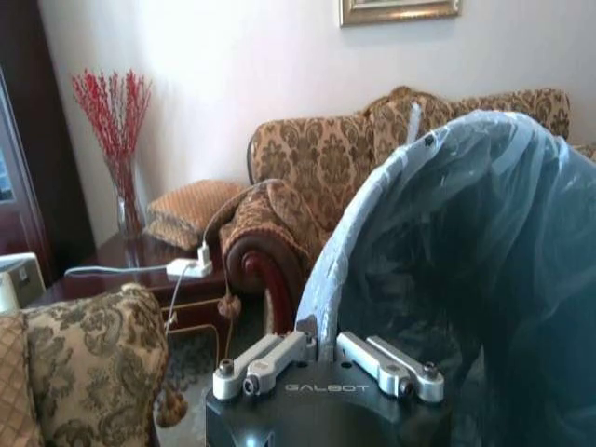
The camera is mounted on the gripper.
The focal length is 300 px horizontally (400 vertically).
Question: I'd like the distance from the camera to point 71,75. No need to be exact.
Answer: 1.83 m.

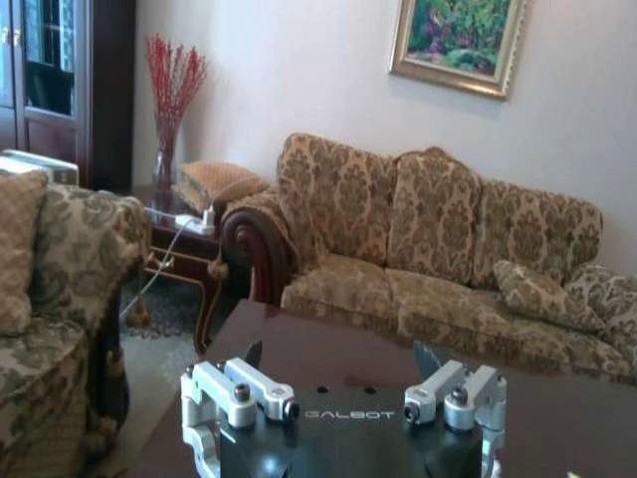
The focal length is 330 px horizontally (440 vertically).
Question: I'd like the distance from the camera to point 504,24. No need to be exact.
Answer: 2.05 m.

